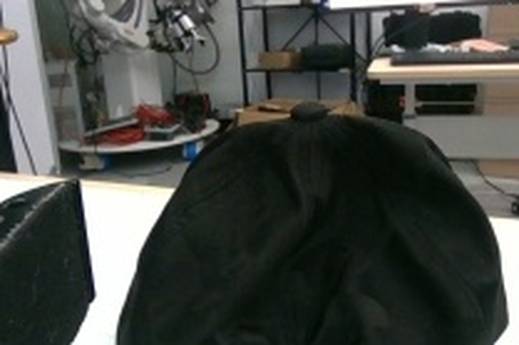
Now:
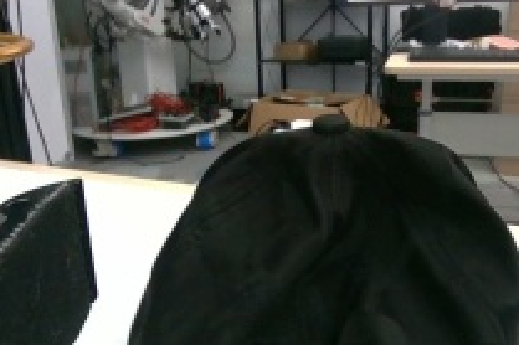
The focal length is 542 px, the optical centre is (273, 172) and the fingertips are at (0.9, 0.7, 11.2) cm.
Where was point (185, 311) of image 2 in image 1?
[170, 296]
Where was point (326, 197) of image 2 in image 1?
[306, 182]
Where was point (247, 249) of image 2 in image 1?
[230, 235]
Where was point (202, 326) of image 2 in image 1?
[188, 309]
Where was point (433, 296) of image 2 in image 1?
[412, 276]
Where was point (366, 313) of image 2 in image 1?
[348, 295]
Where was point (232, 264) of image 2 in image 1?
[216, 249]
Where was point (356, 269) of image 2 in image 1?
[337, 253]
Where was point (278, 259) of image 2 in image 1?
[261, 243]
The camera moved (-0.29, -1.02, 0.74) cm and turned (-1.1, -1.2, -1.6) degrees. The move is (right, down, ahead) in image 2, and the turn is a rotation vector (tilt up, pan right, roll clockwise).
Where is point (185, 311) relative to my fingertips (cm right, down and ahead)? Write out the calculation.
Match in image 1: (170, 296)
Lens distortion: small
With the camera's turn undone = (170, 296) rotated by (1.1, 1.2, 1.6) degrees = (179, 282)
Shift in y = 282 - 311 = -29 px
Pixels from centre = 282 - 172 = 110 px
Depth = (focal length × move down - pixels from centre × move ahead) / shift = (542 × (-1.02) - 110 × 0.74) / (-29) = (-552.84 - 81.4) / (-29) = -634.24 / (-29) = 21.9 cm
Right of the camera = (x - centre x) × depth / focal length = (185 - 273) × 21.9 / 542 = -3.6 cm
Down from the camera = (y - centre y) × depth / focal length = (311 - 172) × 21.9 / 542 = 5.6 cm
From the fingertips = (right, down, depth) - fingertips = (-3.6, 5.6, 21.9) - (0.9, 0.7, 11.2) = (-4.5, 4.9, 10.7) cm
Between the fingers? no
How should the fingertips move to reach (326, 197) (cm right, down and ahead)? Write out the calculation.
Match in image 1: (306, 182)
Lens distortion: small
With the camera's turn undone = (306, 182) rotated by (1.1, 1.2, 1.6) degrees = (317, 173)
Shift in y = 173 - 197 = -24 px
Pixels from centre = 173 - 172 = 1 px
Depth = (focal length × move down - pixels from centre × move ahead) / shift = (542 × (-1.02) - 1 × 0.74) / (-24) = (-552.84 - 0.74) / (-24) = -553.58 / (-24) = 23.1 cm
Right of the camera = (x - centre x) × depth / focal length = (326 - 273) × 23.1 / 542 = 2.3 cm
Down from the camera = (y - centre y) × depth / focal length = (197 - 172) × 23.1 / 542 = 1.1 cm
From the fingertips = (right, down, depth) - fingertips = (2.3, 1.1, 23.1) - (0.9, 0.7, 11.2) = (1.4, 0.4, 11.9) cm
Between the fingers? no
